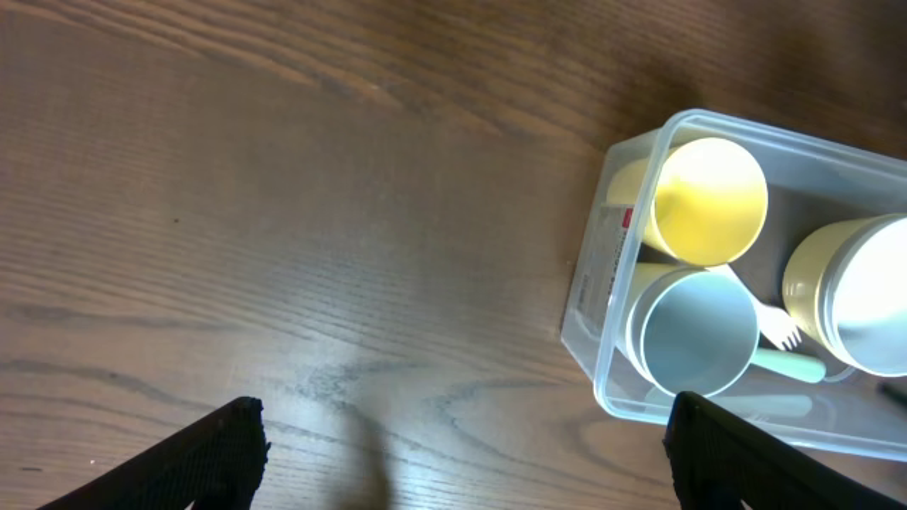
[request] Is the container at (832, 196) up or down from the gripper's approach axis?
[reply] down
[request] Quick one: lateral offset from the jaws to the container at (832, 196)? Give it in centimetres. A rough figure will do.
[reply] 31 cm right
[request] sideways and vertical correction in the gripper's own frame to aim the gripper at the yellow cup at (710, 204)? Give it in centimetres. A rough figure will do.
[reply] 17 cm right, 3 cm down
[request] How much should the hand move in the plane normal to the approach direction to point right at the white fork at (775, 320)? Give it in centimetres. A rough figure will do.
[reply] 27 cm right, 15 cm down
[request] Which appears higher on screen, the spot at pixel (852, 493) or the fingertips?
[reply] the fingertips
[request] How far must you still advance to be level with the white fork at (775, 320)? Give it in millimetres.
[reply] ~250 mm
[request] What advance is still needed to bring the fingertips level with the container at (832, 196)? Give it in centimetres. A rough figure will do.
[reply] ~29 cm
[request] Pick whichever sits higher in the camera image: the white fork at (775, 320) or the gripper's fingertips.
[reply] the white fork at (775, 320)
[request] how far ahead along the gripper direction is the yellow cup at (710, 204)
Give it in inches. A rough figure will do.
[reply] ~9 in
